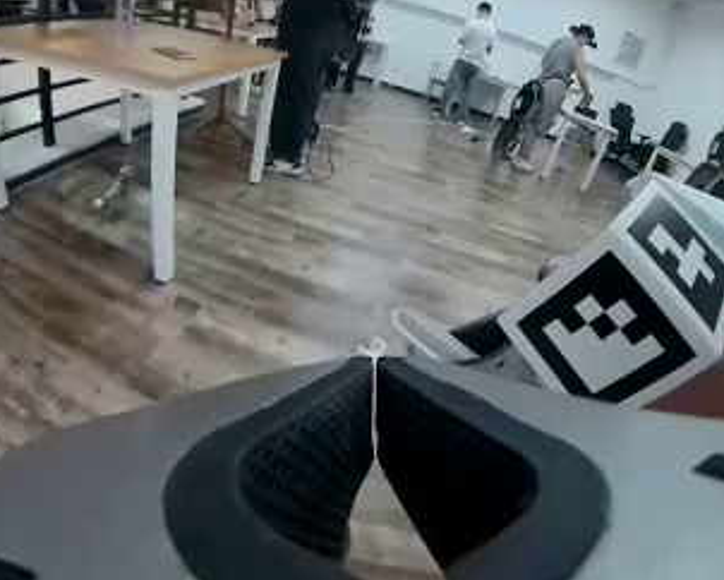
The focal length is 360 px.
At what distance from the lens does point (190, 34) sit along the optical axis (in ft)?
4.33

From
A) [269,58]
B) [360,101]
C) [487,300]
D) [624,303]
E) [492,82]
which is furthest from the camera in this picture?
[492,82]

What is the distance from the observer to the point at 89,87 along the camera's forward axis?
5.840ft

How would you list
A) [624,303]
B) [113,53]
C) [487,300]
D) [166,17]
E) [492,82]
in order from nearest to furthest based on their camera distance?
[624,303] < [113,53] < [487,300] < [166,17] < [492,82]

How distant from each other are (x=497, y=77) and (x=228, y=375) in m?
5.49

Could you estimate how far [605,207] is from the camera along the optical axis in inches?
129.99

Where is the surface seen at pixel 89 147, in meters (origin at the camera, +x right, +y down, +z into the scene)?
(-1.548, -0.702, 1.656)

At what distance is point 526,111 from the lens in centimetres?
326.4

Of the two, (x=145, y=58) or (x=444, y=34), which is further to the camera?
(x=444, y=34)

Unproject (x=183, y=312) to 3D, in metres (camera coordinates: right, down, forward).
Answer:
(-0.606, 0.099, 1.209)

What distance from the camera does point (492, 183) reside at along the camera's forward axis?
2.96 m

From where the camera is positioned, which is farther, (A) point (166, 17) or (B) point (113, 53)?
(A) point (166, 17)

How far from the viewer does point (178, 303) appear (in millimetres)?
1230

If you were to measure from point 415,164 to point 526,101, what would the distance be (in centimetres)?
160.5

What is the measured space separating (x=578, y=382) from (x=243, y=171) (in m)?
2.17

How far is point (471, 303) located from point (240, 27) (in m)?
2.60

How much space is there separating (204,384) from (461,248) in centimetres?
148.0

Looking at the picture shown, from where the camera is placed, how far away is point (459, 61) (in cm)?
390.6

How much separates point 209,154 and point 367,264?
1.29m

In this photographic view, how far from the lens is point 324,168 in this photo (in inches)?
92.36

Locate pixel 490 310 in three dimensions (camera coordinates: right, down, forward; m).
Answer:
(0.584, 0.109, 1.653)

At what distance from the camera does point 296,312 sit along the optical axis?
53.39 inches

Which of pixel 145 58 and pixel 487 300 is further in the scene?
pixel 487 300
